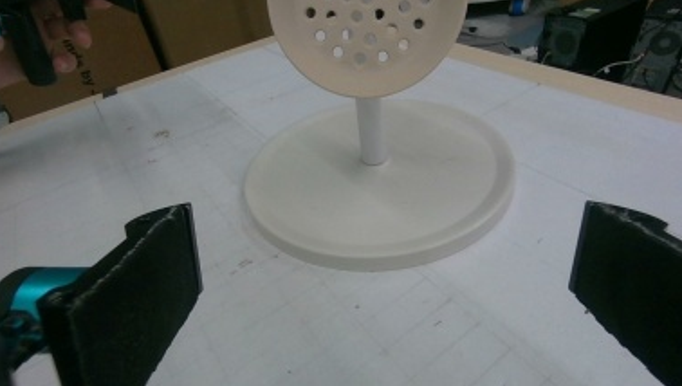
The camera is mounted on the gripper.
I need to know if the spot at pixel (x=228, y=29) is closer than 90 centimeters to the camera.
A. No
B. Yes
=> A
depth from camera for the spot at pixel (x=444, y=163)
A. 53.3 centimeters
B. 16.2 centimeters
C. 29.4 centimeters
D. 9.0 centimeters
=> C
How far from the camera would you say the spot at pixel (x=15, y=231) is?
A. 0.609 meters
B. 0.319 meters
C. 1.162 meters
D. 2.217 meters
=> B
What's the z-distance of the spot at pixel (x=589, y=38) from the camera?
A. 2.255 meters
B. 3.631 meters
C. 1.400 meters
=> C
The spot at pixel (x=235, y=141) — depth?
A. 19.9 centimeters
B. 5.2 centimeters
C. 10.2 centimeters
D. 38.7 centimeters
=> D
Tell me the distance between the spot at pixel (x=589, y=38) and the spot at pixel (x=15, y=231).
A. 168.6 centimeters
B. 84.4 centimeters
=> A
